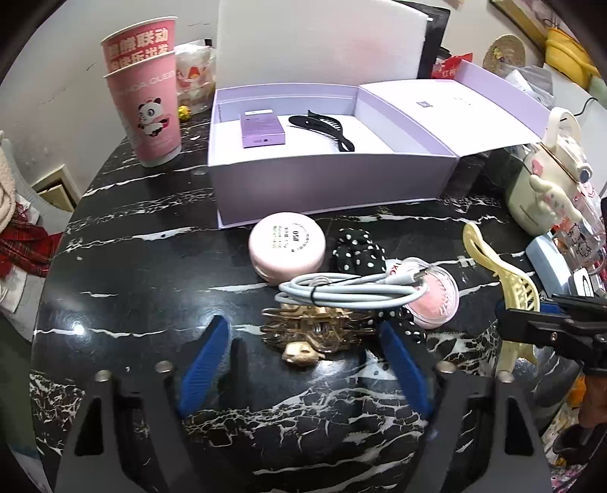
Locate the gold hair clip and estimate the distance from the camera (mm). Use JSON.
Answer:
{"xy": [307, 336], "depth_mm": 107}

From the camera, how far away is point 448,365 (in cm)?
6.7

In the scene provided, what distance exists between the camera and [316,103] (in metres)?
0.301

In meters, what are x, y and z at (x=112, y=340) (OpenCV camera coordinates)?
(-0.130, 0.057, 0.112)

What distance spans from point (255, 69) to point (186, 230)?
29.1 centimetres

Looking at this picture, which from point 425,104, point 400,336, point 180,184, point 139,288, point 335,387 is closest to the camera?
point 400,336

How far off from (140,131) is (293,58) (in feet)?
0.822

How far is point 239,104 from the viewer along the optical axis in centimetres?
27.1

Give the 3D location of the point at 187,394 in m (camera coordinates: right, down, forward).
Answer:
(-0.039, 0.046, 0.061)

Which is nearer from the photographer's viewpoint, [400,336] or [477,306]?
[400,336]

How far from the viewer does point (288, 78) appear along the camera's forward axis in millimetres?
288

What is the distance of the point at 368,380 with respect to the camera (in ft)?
0.386

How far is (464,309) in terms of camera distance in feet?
0.483

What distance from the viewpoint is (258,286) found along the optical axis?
0.486 ft

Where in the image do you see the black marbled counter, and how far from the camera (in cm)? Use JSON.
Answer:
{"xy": [125, 288], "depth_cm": 13.5}

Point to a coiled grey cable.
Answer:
(353, 294)

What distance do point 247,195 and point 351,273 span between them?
0.088 metres

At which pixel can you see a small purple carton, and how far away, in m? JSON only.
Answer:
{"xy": [262, 129], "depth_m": 0.240}

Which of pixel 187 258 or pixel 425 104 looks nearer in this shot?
pixel 187 258

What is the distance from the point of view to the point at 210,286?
0.476ft

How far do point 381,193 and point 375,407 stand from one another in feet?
0.551

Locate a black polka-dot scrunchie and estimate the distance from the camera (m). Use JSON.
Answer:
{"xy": [355, 252], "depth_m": 0.139}

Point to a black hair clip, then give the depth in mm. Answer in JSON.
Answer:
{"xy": [323, 127], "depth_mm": 261}
